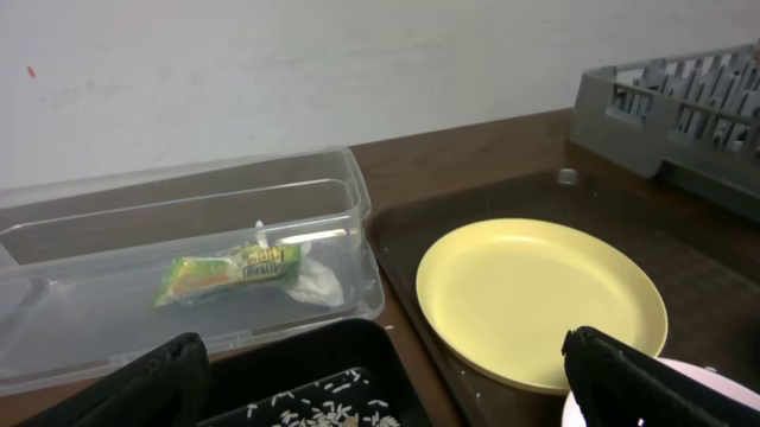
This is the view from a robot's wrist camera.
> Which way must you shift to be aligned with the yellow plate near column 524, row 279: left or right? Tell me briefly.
Right, no doubt.
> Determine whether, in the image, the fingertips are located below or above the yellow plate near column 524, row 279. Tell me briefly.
The fingertips appear below the yellow plate near column 524, row 279 in the image.
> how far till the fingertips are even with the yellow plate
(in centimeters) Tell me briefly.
Estimated 20.9 cm.
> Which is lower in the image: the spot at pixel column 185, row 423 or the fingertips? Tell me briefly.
The spot at pixel column 185, row 423 is lower in the image.
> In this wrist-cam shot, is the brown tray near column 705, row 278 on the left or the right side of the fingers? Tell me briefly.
Going by the photo, right.
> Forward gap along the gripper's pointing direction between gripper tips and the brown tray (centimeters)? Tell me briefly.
Looks like 20.1 cm.
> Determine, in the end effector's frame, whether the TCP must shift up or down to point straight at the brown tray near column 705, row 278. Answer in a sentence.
Move down.
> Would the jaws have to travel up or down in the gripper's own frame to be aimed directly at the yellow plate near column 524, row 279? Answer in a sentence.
It's down.
